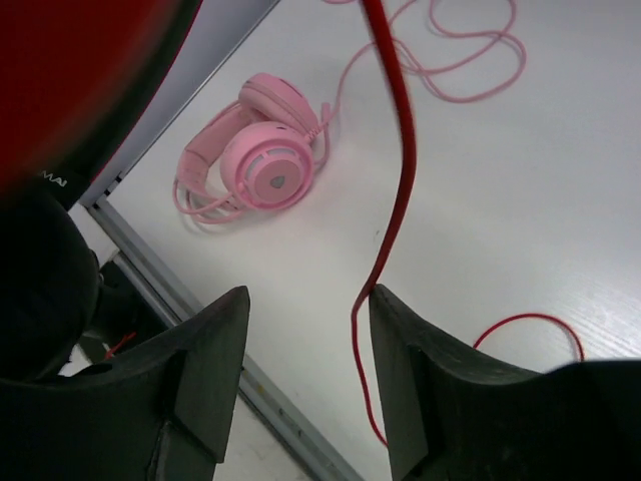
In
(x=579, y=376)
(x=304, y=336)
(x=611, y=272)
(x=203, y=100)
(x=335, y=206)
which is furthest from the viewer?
(x=203, y=100)

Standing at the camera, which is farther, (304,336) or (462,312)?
(304,336)

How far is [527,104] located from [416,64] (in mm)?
151

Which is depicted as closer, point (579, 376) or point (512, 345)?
point (579, 376)

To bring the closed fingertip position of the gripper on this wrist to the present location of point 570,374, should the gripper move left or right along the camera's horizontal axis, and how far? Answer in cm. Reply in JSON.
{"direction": "right", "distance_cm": 2.6}

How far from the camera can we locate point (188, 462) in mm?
80

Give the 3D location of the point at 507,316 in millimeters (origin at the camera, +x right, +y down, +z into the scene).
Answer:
(159, 63, 340)

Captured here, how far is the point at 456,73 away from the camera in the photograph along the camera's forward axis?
46.7 centimetres

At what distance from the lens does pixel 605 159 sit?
0.361m

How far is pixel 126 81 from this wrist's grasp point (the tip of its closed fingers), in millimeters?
111

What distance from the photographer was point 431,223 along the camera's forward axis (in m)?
0.402

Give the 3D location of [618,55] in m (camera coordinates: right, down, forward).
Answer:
(0.301, -0.191, 0.398)

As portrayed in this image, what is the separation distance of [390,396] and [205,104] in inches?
24.85

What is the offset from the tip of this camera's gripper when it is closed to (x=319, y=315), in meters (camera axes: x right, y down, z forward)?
(0.003, 0.054, 0.259)

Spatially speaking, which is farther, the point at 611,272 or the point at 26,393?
the point at 611,272

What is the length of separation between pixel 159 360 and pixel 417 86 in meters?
0.481

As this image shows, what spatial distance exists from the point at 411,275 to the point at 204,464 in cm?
32.0

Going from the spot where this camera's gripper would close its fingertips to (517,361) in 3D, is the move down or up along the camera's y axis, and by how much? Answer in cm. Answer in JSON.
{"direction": "down", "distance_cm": 7.7}

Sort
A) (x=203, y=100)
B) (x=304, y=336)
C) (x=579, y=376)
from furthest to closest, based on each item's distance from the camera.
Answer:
(x=203, y=100), (x=304, y=336), (x=579, y=376)

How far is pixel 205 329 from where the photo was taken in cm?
9.9

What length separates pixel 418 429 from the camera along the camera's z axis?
7.0cm

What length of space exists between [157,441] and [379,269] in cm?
34.5

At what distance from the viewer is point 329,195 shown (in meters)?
0.467

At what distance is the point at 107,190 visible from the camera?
2.146ft

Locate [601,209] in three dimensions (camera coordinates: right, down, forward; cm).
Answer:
(24.6, -3.0, 34.5)

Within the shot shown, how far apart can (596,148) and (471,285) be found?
176mm

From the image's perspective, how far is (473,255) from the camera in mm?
373
